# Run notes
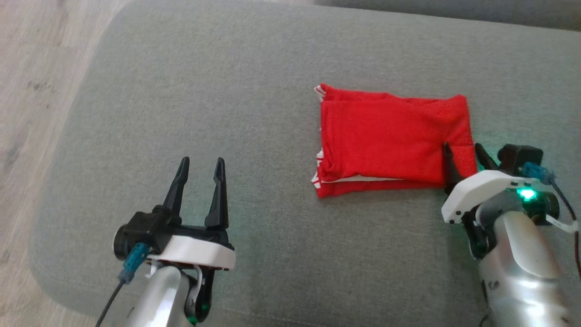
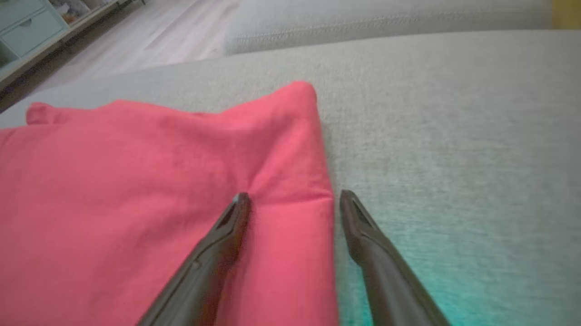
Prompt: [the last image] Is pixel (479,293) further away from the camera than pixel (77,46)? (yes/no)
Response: No

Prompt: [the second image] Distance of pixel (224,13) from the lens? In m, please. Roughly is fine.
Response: Approximately 1.5 m.

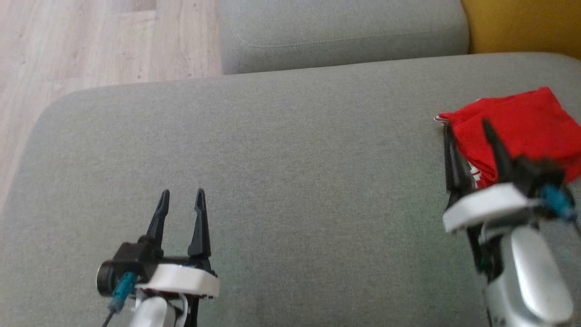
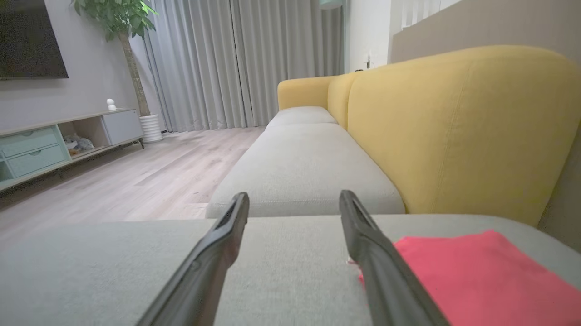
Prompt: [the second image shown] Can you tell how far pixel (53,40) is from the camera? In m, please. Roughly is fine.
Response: Roughly 1.5 m from the viewpoint.

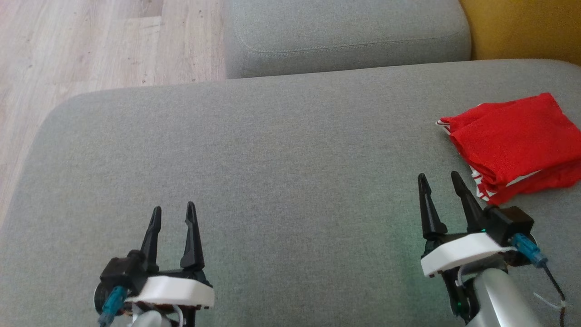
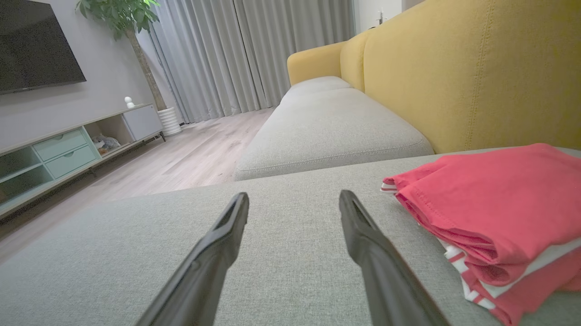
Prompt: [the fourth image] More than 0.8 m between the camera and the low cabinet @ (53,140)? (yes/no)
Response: Yes

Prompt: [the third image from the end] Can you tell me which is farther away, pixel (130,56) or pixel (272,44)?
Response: Pixel (272,44), it's more distant.

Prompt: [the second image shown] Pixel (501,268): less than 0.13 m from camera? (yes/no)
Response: Yes

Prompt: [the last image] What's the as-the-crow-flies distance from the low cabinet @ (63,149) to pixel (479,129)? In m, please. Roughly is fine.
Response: Roughly 2.5 m in a straight line.

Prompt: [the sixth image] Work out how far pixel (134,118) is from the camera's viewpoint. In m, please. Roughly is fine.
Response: I'd estimate 2.4 m.

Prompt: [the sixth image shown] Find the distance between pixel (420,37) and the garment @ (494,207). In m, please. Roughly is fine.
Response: It comes to 0.6 m.

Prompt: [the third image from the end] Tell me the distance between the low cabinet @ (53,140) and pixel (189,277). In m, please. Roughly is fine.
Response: Approximately 2.5 m.

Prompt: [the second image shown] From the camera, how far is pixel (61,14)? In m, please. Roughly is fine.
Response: Its depth is about 1.6 m.

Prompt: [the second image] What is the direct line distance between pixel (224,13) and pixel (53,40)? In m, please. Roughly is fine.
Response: That's roughly 1.2 m.

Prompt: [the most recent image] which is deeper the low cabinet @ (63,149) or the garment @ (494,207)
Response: The low cabinet, it's more distant.

